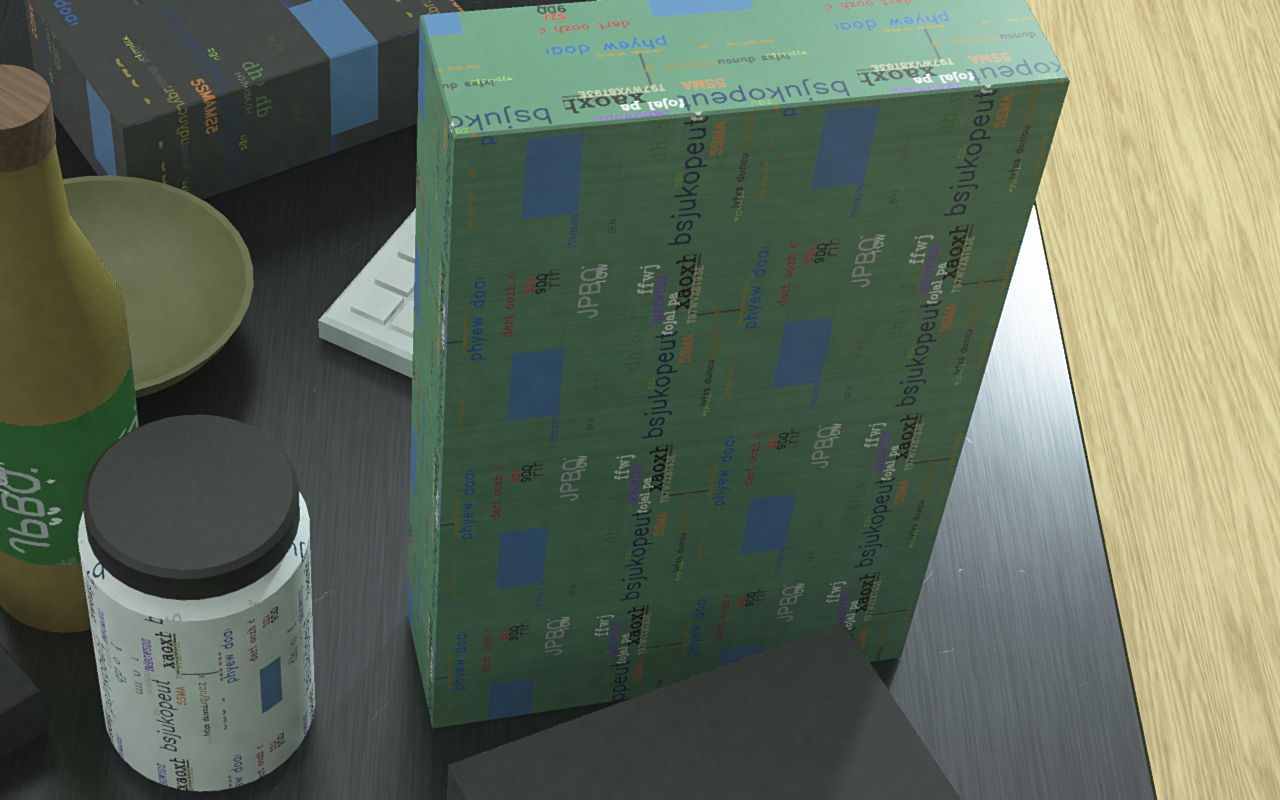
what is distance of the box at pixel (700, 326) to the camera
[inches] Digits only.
27.4
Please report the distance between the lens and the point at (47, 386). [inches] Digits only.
29.2
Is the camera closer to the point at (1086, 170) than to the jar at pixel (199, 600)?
no
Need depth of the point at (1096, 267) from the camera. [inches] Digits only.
88.3
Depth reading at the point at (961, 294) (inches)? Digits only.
28.1
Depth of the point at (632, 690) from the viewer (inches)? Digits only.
32.9
